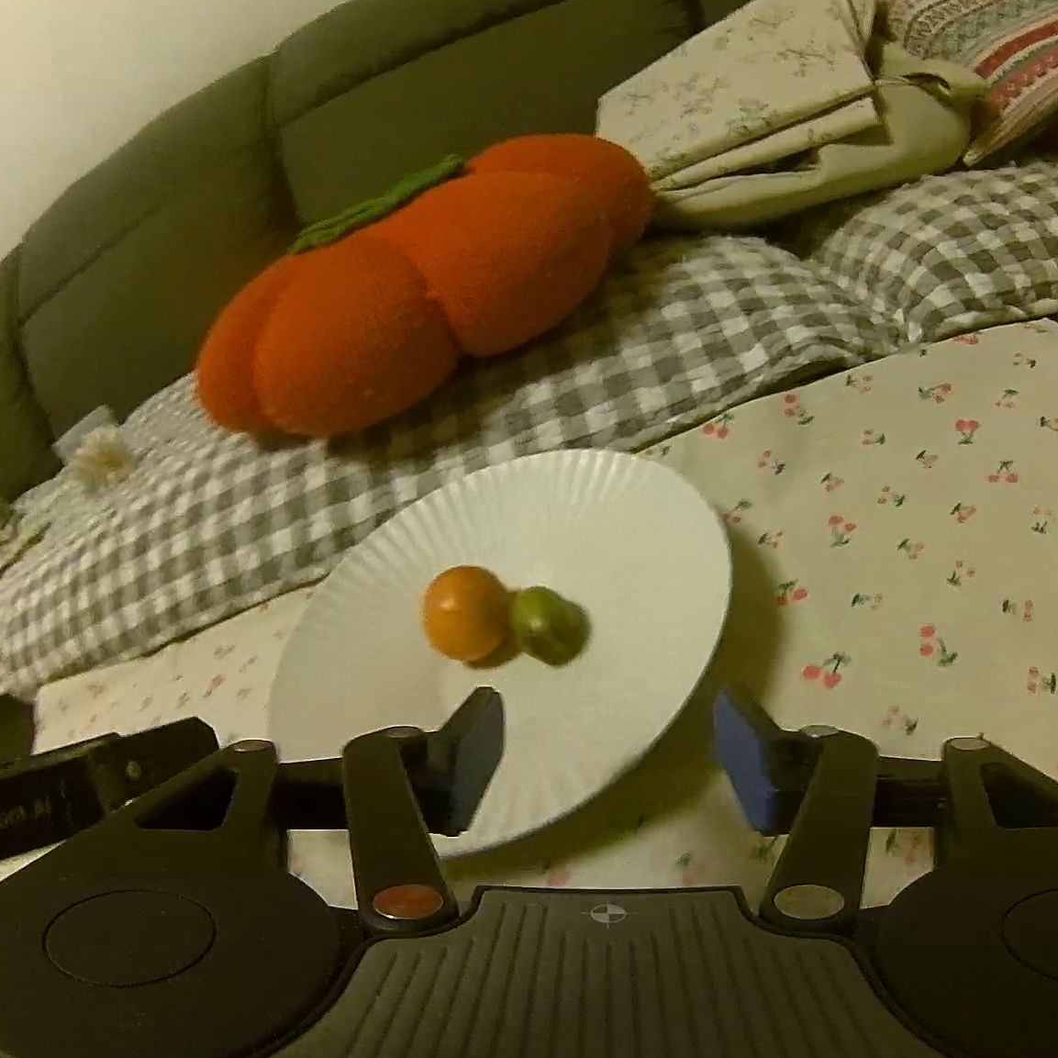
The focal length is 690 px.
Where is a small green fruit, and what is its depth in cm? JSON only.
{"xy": [551, 626], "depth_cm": 27.8}
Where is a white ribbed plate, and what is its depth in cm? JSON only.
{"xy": [610, 500], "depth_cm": 31.1}
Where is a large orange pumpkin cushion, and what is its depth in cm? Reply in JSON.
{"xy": [427, 298], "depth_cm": 35.3}
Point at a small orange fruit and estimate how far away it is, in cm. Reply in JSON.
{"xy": [465, 612], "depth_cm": 28.3}
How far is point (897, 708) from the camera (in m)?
0.22
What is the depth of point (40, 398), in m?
0.83
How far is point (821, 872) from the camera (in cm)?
6.2
